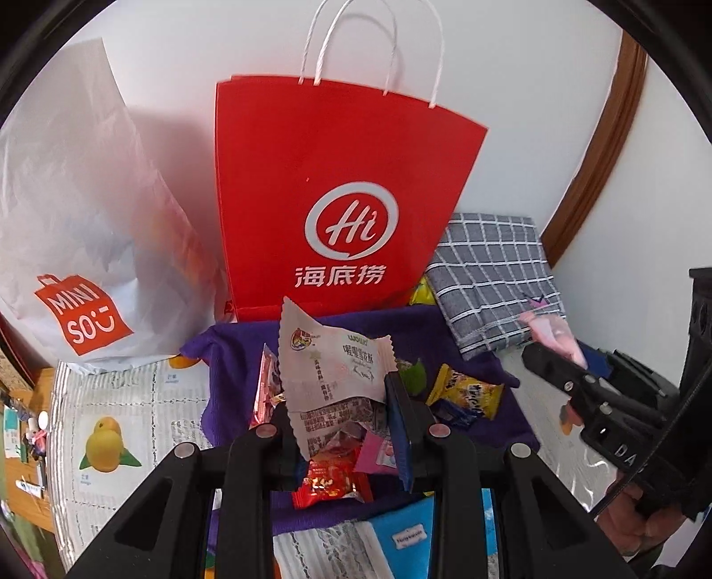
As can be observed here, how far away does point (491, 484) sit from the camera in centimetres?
6.1

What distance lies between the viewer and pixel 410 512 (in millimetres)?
168

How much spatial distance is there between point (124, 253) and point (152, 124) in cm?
15.9

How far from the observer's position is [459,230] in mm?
412

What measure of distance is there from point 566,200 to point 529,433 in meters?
0.55

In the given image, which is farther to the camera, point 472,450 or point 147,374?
point 147,374

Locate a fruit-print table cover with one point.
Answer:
(111, 428)

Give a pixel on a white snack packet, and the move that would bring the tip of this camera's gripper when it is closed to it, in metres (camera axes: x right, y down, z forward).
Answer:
(334,361), offset (-0.006, -0.017, -0.037)

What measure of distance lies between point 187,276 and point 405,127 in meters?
0.23

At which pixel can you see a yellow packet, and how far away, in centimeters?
(467, 394), 26.7 centimeters

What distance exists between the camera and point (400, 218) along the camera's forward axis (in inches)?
9.56

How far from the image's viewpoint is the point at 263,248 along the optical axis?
0.740 feet

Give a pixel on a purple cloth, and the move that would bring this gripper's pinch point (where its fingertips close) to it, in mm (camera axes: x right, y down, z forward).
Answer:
[232, 356], offset (-123, 14, 130)

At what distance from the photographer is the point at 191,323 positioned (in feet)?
0.83

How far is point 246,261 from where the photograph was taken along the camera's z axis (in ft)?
0.76

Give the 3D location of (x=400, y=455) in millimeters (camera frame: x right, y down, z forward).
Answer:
(16, 46, 78)

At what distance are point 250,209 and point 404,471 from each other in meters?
0.20

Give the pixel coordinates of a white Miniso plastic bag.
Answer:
[89,250]

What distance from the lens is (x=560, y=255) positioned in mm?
546

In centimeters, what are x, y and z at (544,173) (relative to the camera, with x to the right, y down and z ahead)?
(39.1, -27.7, 39.9)

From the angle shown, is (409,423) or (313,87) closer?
(409,423)

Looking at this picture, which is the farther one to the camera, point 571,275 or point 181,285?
point 571,275
